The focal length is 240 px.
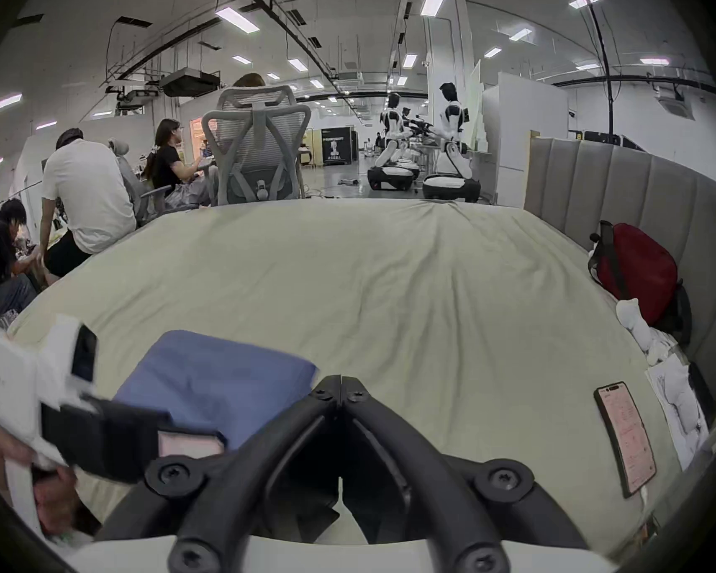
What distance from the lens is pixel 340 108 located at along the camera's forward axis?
19.264 feet

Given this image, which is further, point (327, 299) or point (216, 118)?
point (216, 118)

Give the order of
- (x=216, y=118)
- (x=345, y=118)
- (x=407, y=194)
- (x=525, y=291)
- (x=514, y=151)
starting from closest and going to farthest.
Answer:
(x=525, y=291), (x=216, y=118), (x=514, y=151), (x=407, y=194), (x=345, y=118)

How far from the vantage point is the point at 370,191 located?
348.3 cm

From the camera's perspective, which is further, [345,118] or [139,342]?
[345,118]

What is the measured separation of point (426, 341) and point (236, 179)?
3.805 feet

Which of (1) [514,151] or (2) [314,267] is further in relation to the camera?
(1) [514,151]

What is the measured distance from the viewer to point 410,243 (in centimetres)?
56.6

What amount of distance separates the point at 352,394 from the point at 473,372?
0.224 meters

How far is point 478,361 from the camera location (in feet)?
0.887

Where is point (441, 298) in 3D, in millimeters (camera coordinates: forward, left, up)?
(381, -138, -20)

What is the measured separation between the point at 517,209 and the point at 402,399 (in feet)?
3.391

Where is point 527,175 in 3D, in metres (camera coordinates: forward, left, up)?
(0.829, -0.777, 0.488)

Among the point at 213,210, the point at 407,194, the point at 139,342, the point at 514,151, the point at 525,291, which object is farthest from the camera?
the point at 407,194

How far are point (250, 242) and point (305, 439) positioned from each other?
0.623 metres

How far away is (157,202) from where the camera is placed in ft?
4.062

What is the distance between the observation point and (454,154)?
7.889 feet

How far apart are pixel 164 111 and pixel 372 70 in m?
6.604

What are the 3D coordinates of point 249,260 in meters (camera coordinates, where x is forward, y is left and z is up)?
(0.506, 0.249, 0.059)

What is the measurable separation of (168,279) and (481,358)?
62.8 centimetres

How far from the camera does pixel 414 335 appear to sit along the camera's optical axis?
31.5 centimetres

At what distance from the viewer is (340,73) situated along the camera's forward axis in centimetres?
562.4

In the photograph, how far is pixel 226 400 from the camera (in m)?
0.206
